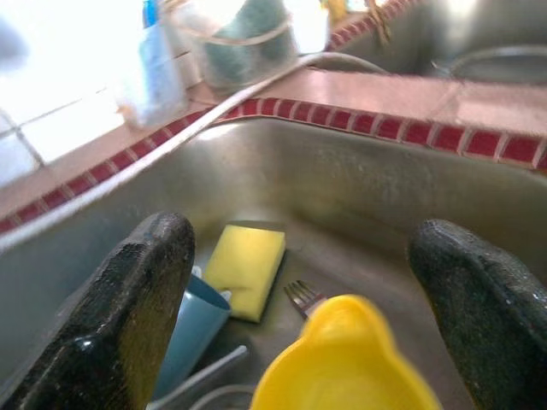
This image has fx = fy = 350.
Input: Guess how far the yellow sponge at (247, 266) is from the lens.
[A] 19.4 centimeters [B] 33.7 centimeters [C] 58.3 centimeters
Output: [B]
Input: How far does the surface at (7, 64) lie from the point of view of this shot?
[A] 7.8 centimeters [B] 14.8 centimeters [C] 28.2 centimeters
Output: [C]
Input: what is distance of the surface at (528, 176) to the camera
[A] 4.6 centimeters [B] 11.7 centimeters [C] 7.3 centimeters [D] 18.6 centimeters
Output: [D]
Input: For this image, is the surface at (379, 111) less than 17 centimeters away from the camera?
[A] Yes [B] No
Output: [B]
